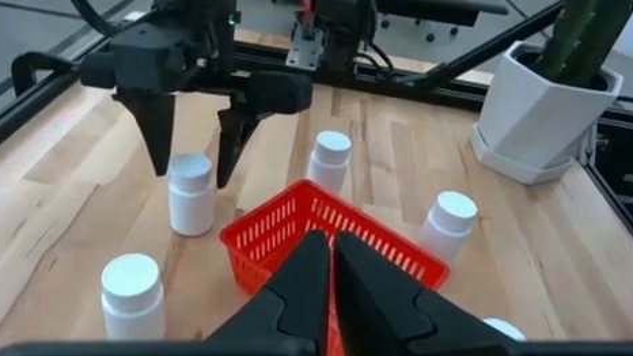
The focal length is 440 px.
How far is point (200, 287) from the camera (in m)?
0.369
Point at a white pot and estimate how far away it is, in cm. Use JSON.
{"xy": [539, 113], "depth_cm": 50.2}
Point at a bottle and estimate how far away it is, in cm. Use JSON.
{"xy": [132, 288], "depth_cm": 27.6}
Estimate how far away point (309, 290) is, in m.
0.073
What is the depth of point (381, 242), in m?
0.375
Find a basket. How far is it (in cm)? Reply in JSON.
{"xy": [262, 237], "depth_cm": 38.4}
